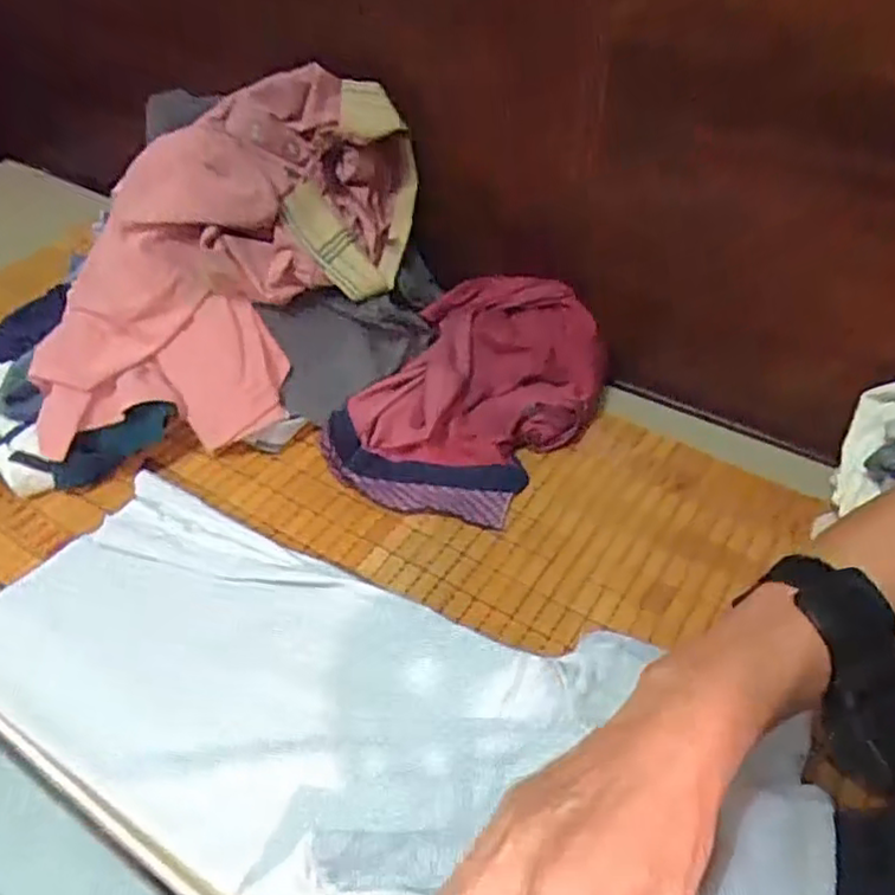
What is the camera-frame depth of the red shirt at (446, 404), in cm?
75.8
